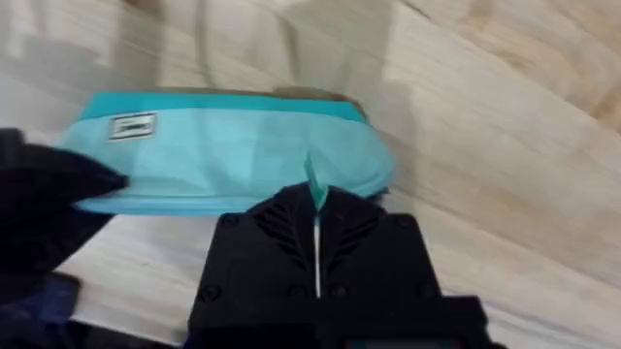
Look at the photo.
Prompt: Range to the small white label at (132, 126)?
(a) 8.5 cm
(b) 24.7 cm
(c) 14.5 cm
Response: b

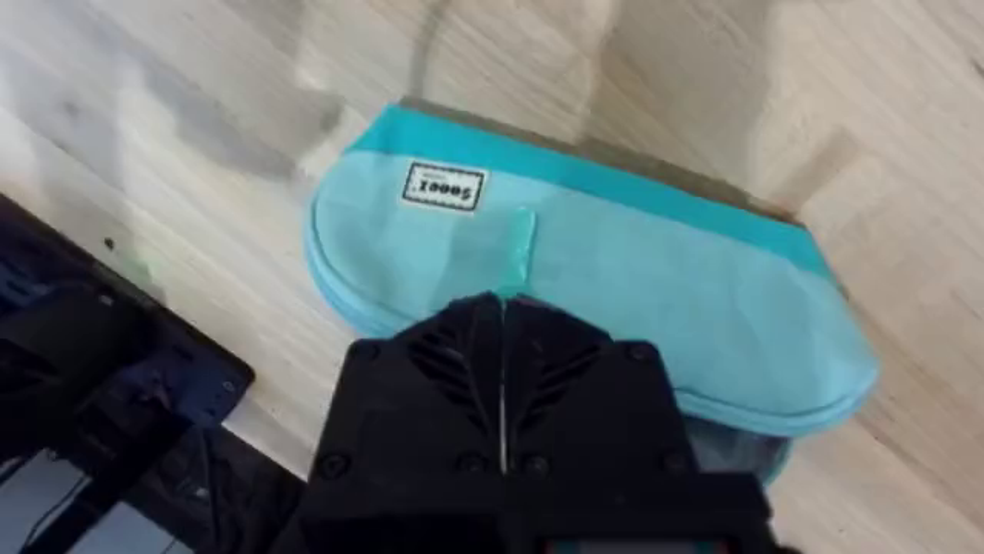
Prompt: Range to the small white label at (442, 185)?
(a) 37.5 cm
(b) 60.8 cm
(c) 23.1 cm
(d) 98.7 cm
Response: c

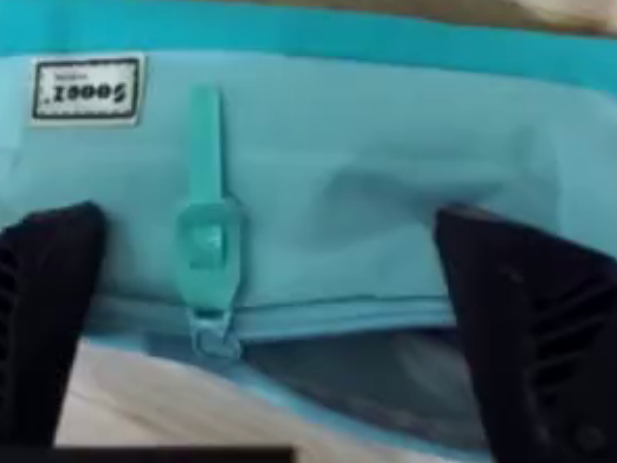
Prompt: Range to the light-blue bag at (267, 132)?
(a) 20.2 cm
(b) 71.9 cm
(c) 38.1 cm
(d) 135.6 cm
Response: a

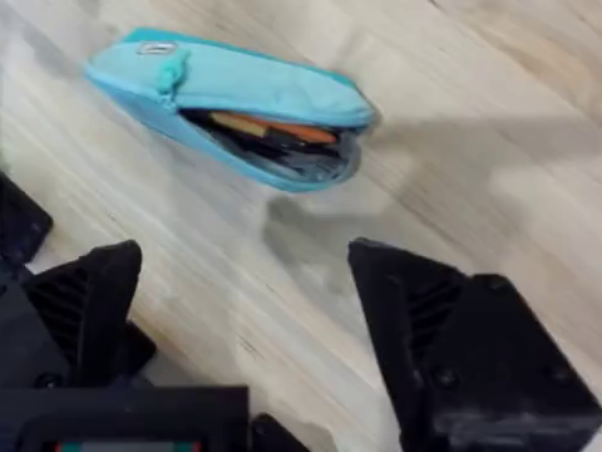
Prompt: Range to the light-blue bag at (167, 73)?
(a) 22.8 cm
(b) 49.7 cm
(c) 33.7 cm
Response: c

